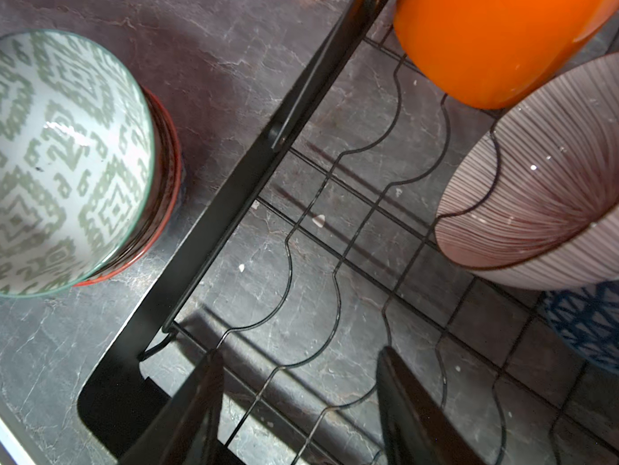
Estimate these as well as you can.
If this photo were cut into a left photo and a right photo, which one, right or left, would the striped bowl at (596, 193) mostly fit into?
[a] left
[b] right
b
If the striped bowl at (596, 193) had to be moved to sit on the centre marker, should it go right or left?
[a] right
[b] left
b
